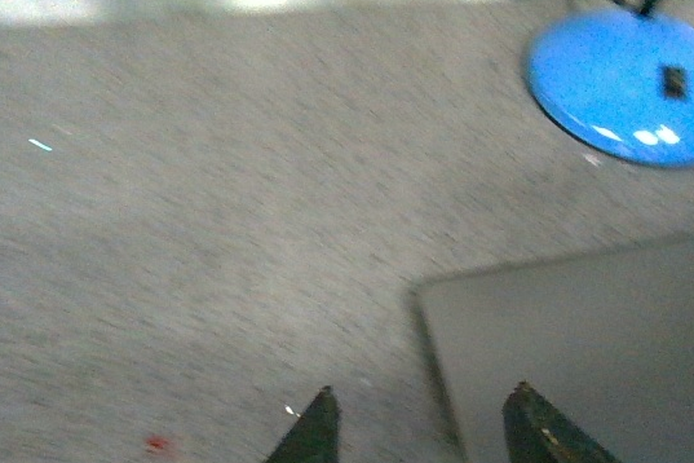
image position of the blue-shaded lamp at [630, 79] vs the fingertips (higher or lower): higher
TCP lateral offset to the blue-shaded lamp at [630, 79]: 16 cm to the right
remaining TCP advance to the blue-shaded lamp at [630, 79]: 28 cm
